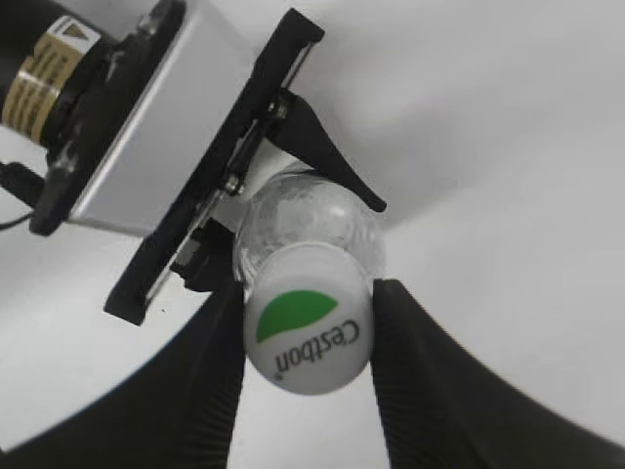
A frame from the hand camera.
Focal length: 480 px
**Question:** Find which of the spot at pixel (x=287, y=35) and the white cap seen at (x=308, y=333) lies farther from the camera.
**Answer:** spot at pixel (x=287, y=35)

**Question:** Tell me the distance between the camera and the spot at pixel (x=96, y=345). Use cm.
**Answer:** 28.9

**Question:** Which is farther from the spot the photo was taken from, the spot at pixel (x=509, y=152) or the spot at pixel (x=186, y=70)?
**Answer:** spot at pixel (x=509, y=152)

